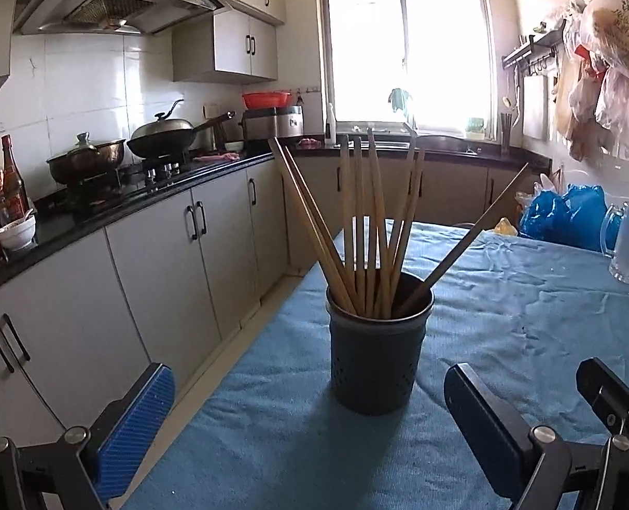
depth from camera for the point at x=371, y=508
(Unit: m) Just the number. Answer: 0.160
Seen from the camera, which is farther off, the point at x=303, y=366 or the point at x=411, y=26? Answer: point at x=411, y=26
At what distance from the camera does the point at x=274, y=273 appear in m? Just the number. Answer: 1.782
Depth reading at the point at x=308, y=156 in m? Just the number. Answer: 1.633
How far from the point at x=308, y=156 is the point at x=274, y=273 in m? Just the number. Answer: 0.668
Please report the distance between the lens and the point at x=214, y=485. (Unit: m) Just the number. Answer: 0.176
